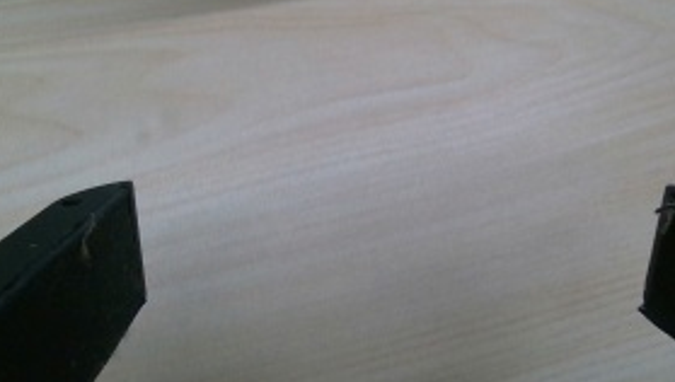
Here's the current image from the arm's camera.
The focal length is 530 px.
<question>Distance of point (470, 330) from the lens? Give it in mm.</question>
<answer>124 mm.</answer>
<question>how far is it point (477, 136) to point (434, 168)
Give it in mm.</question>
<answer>17 mm.</answer>
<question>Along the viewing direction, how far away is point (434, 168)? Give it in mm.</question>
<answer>143 mm.</answer>
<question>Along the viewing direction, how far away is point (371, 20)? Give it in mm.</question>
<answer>167 mm.</answer>
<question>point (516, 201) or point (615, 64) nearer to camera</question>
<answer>Point (516, 201).</answer>
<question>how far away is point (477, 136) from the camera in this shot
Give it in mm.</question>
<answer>148 mm.</answer>
